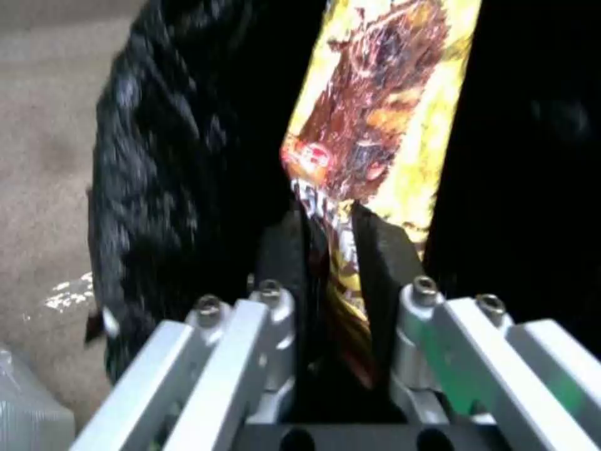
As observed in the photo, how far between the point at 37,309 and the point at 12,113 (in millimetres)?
289

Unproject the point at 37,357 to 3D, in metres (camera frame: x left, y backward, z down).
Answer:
(0.329, -0.378, 0.122)

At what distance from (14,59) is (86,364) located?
47.8 cm

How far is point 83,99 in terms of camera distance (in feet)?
1.79

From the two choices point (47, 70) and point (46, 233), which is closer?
point (46, 233)

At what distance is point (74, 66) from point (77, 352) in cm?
42.3

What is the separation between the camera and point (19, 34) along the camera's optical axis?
1.921 feet

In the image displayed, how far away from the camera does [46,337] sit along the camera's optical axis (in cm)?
38.8

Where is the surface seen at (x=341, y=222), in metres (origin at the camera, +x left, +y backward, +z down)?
(-0.015, -0.117, -0.001)

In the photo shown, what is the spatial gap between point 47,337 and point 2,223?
161 mm

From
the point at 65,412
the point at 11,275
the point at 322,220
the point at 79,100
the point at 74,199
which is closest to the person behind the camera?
the point at 322,220

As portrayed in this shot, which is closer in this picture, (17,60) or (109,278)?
(109,278)

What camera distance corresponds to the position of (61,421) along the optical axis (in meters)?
0.34

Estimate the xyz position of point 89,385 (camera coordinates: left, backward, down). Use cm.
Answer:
(26.0, -37.3, 14.6)

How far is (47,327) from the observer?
0.39 m

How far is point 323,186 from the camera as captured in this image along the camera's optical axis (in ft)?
0.39

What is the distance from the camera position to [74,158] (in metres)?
0.50

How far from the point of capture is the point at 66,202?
0.47 meters

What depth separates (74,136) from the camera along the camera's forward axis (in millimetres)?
514

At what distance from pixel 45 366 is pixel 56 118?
327 mm

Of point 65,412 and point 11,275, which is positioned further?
point 11,275

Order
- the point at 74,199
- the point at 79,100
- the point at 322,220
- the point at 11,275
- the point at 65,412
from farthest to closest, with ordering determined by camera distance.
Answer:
the point at 79,100, the point at 74,199, the point at 11,275, the point at 65,412, the point at 322,220

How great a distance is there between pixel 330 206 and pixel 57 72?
67.4cm
